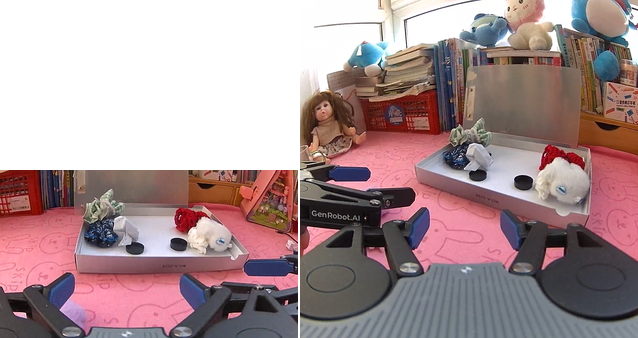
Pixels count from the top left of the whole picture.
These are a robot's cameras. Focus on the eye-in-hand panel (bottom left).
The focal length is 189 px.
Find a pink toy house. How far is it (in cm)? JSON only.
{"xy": [270, 194], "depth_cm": 43.6}
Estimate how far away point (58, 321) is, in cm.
6.5
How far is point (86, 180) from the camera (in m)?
0.456
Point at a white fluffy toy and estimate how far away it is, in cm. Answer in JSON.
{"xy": [211, 236], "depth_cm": 31.6}
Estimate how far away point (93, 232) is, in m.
0.335
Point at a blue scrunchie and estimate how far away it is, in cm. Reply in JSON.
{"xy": [100, 234], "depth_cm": 33.1}
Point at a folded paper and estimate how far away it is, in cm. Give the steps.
Pixel: (126, 231)
Edges: (121, 216), (130, 244)
Apparent span = √((130 − 121)² + (244 − 216)²) = 29 px
Real span ≈ 5.3 cm
Depth = focal length × real span ÷ apparent span = 189 × 5.3 ÷ 29 = 34.5 cm
